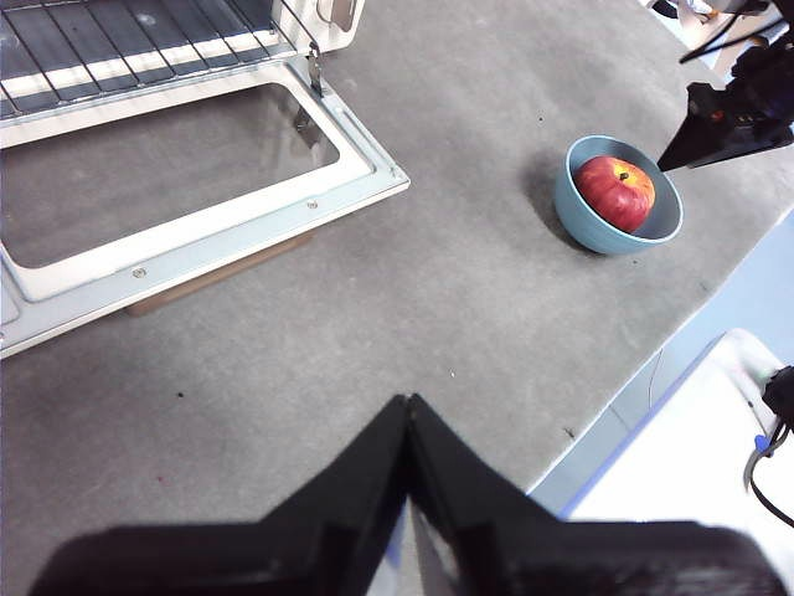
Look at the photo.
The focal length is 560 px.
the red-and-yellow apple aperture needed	7.4 centimetres.
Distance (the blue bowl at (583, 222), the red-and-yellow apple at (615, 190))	4.1 centimetres.
